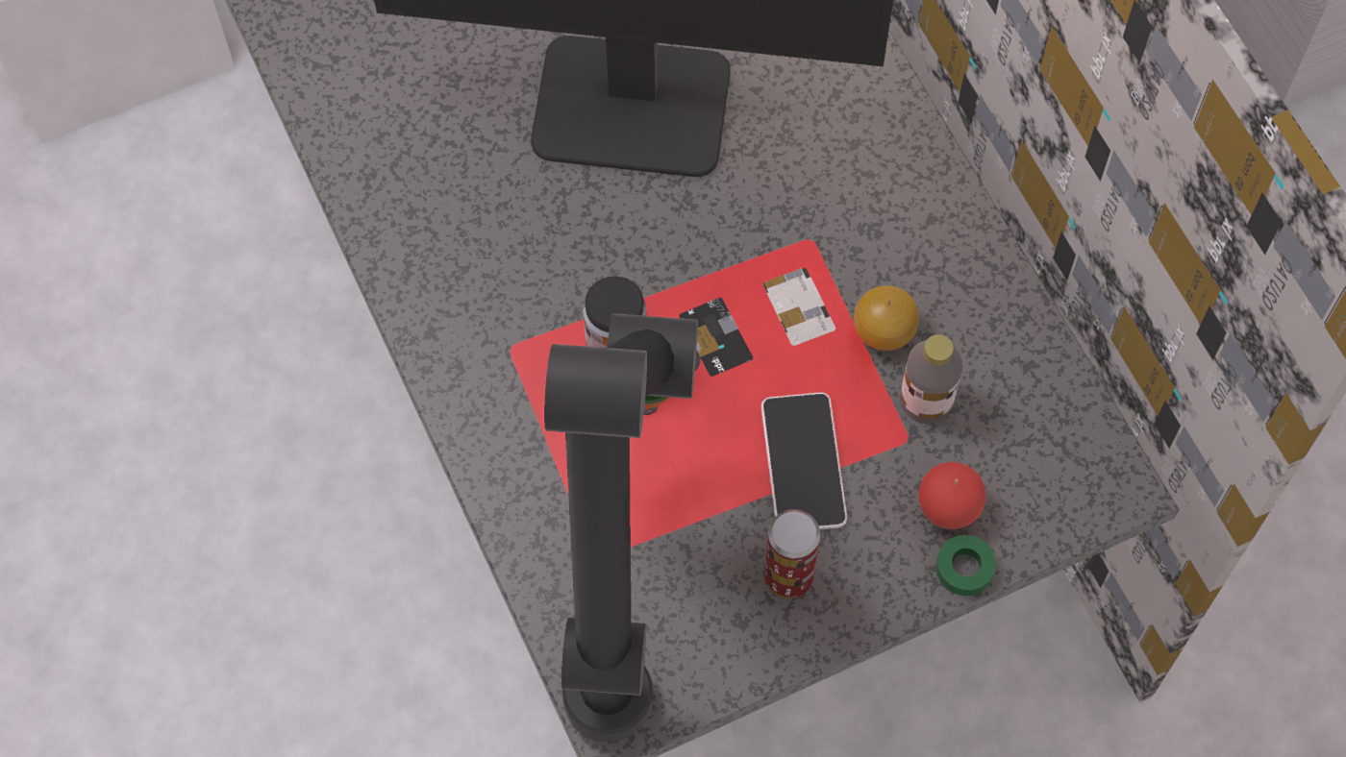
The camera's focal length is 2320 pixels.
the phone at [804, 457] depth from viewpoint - 2.5m
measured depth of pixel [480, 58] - 2.8m
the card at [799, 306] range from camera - 2.6m
